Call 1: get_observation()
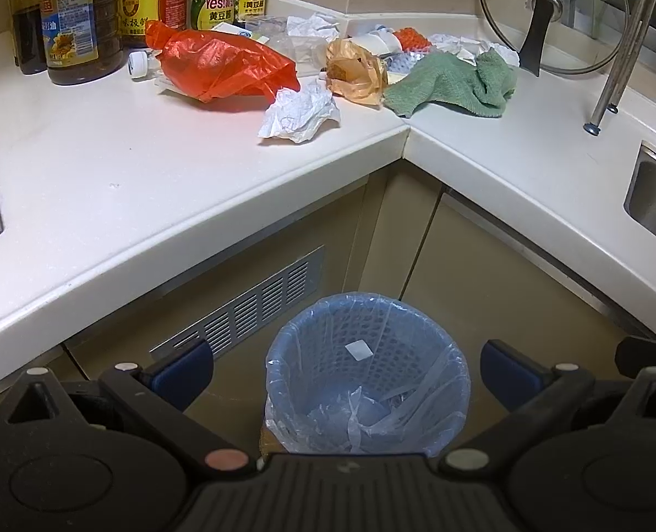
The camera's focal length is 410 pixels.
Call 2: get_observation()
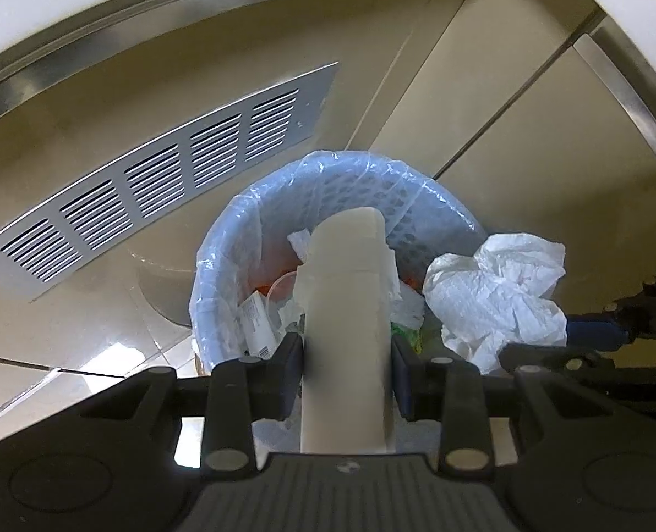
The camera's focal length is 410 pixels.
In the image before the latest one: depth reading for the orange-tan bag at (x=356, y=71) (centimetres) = 40.6
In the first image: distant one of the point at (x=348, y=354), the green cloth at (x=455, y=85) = point at (x=348, y=354)
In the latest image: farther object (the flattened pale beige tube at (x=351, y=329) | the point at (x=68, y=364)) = point at (x=68, y=364)
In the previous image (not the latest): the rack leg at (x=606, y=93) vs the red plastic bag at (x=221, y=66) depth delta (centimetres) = 13.6
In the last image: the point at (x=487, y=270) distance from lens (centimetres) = 20.3
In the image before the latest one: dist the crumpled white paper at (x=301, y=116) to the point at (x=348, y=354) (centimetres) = 38.2
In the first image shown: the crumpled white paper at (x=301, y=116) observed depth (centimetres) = 32.9
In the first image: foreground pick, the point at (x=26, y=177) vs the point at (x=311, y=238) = point at (x=26, y=177)
